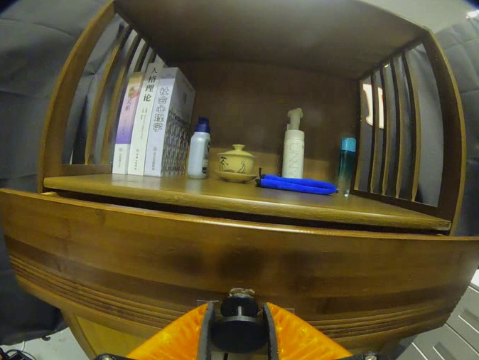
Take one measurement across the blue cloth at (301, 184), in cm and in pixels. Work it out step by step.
Physical size ~ 14.4 cm
Edges: (257, 179), (336, 189)
Apparent size = sqrt((336 - 257)**2 + (189 - 179)**2) = 80 px
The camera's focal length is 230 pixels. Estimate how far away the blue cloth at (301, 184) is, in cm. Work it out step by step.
Distance from the camera = focal length * physical size / apparent size = 230 * 14.4 / 80 = 41.4 cm
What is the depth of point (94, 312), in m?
0.161
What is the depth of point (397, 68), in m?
0.299
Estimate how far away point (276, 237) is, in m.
0.148
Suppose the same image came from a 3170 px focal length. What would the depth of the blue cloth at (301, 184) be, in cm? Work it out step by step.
Distance from the camera = focal length * physical size / apparent size = 3170 * 14.4 / 80 = 570.6 cm
